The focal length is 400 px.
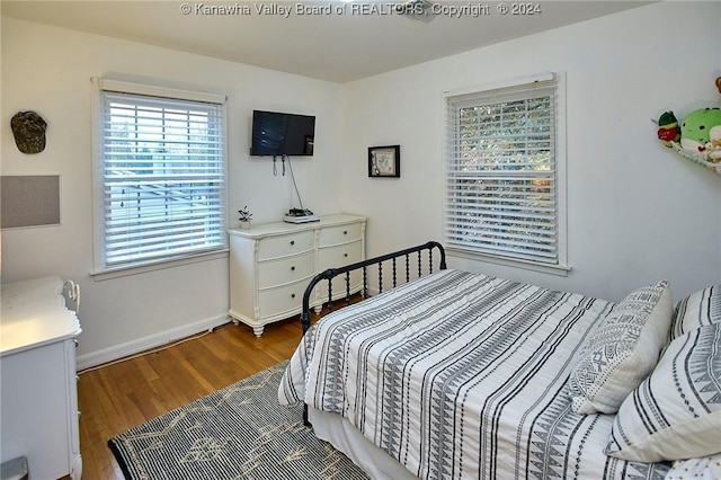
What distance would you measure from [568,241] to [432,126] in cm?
149

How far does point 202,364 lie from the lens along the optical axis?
2896mm

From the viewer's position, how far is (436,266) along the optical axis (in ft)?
11.9

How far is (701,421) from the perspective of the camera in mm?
991

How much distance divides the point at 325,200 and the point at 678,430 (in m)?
3.61

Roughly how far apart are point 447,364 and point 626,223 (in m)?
1.79

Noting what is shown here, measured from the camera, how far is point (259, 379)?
8.81 ft

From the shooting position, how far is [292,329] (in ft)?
11.6

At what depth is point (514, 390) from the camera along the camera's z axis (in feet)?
4.70

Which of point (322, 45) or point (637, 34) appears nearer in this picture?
point (637, 34)

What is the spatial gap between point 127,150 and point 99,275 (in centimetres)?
92

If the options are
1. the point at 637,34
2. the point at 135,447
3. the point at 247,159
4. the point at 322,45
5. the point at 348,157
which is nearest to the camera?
the point at 135,447

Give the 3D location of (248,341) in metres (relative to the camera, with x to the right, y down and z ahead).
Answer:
(-0.91, 0.83, 3.27)

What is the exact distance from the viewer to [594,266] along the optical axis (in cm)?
276

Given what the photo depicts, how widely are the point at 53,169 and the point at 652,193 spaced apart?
12.5 ft

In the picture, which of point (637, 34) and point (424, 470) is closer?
point (424, 470)

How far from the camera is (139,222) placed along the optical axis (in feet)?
9.89

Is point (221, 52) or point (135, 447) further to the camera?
point (221, 52)

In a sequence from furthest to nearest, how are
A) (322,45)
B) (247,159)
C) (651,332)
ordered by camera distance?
(247,159), (322,45), (651,332)

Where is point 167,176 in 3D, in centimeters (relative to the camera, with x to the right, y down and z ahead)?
(-150, -49, 312)

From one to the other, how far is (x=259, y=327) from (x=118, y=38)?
93.4 inches

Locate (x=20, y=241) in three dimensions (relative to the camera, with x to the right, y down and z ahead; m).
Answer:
(-2.16, 0.01, 2.55)

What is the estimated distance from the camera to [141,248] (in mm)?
3053
